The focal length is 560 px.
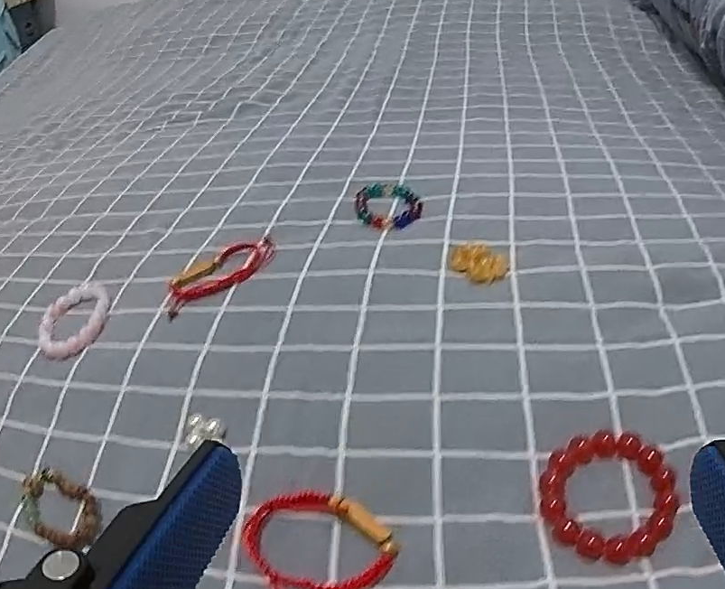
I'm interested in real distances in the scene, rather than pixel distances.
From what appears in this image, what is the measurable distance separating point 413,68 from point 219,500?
75.6 centimetres

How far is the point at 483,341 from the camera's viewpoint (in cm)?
32.9

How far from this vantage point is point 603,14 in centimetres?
84.8

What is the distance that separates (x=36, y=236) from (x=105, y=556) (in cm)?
53.5

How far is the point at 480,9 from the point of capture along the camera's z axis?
895 millimetres

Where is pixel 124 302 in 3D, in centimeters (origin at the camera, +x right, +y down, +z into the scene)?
(-18.5, 0.6, 40.1)

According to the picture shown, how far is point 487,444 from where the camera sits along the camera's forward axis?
0.276 metres

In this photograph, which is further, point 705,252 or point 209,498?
point 705,252

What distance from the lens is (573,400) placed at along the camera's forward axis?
0.941 feet

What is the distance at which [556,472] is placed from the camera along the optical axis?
25.4 cm

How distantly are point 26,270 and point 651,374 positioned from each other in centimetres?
52.1

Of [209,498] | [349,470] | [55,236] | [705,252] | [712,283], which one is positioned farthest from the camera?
[55,236]

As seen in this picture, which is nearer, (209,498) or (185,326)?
(209,498)

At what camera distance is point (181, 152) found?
62.3cm

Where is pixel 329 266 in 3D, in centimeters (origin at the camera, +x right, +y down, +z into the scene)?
(-2.5, -2.0, 40.5)

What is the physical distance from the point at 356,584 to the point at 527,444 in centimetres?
11.5

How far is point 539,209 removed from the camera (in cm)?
43.9
